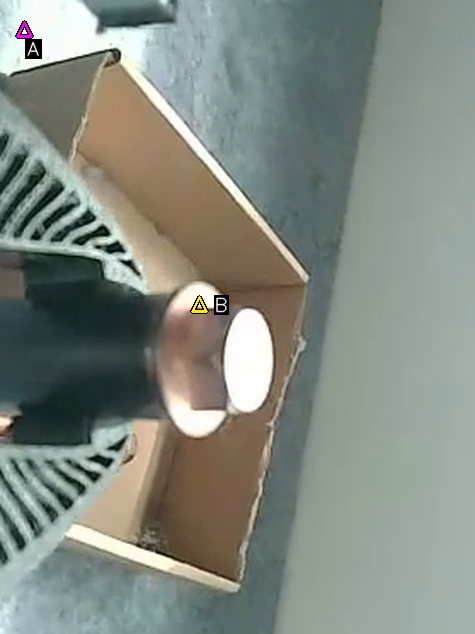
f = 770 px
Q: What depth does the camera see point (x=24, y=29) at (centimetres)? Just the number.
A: 29.6
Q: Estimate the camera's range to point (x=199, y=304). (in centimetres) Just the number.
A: 11.2
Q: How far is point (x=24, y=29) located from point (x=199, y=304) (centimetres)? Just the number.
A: 22.2
